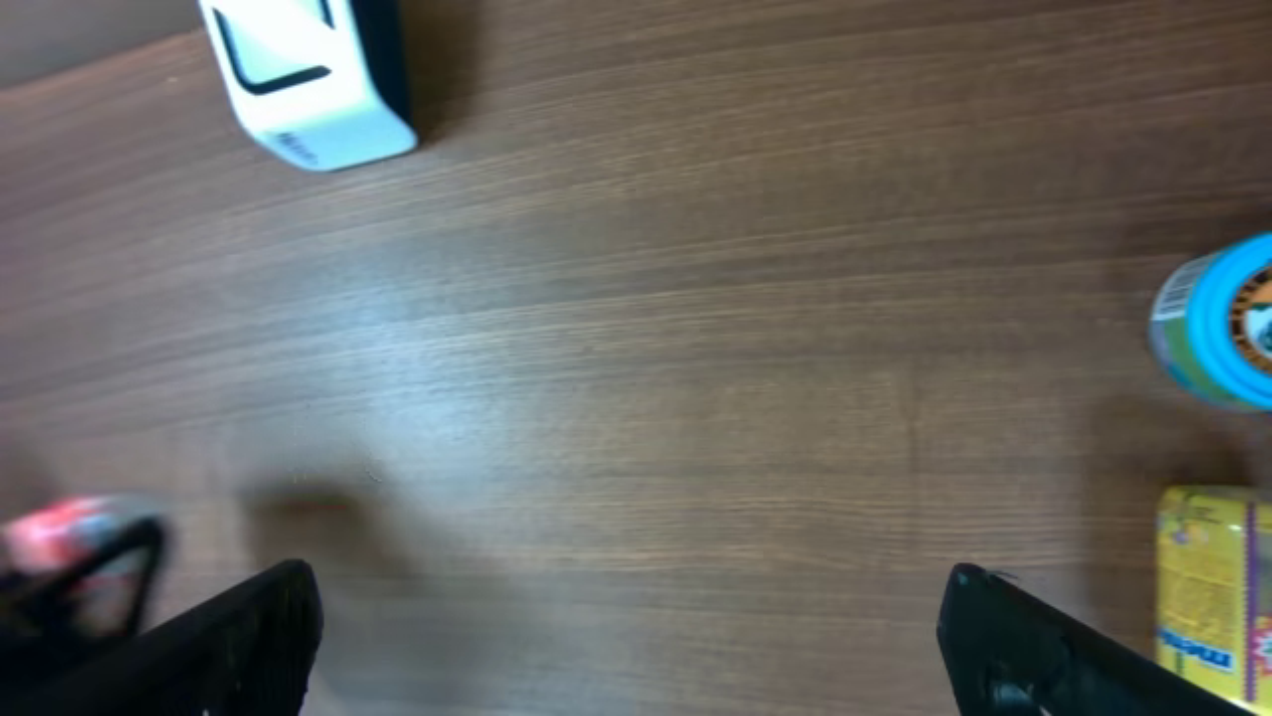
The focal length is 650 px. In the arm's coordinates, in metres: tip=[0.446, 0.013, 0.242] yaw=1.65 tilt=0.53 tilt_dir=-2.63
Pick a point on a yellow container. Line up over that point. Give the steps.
Yellow container: pixel (1213, 518)
Where the gripper would land: (747, 447)
Gap right in the picture ≈ 0.179 m
Gap up in the picture ≈ -0.017 m
Picture right, in the arm's axes = (cos(yaw), sin(yaw)) = (cos(1.65), sin(1.65)) = (-0.079, 0.997)
Picture up, in the arm's axes = (-sin(yaw), cos(yaw)) = (-0.997, -0.079)
Move = gap right × picture right + gap up × picture up = 0.179 × (-0.079, 0.997) + (-0.017) × (-0.997, -0.079) = (0.003, 0.180) m
New position = tip + move = (0.446, 0.013) + (0.003, 0.180) = (0.449, 0.193) m
Length of the move = √(0.003² + 0.180²) = 0.180 m
Already lined up (within 0.02 m)? 0.180 ≥ 0.02, so no
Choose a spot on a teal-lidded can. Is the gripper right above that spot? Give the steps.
Teal-lidded can: pixel (1213, 307)
Where the gripper would land: (747, 447)
Gap right in the picture ≈ 0.189 m
Gap up in the picture ≈ 0.064 m
Picture right, in the arm's axes = (cos(yaw), sin(yaw)) = (cos(1.65), sin(1.65)) = (-0.079, 0.997)
Picture up, in the arm's axes = (-sin(yaw), cos(yaw)) = (-0.997, -0.079)
Move = gap right × picture right + gap up × picture up = 0.189 × (-0.079, 0.997) + 0.064 × (-0.997, -0.079) = (-0.079, 0.183) m
New position = tip + move = (0.446, 0.013) + (-0.079, 0.183) = (0.367, 0.196) m
Length of the move = √((-0.079)² + 0.183²) = 0.199 m
Lined up (within 0.02 m)? 0.199 ≥ 0.02, so no
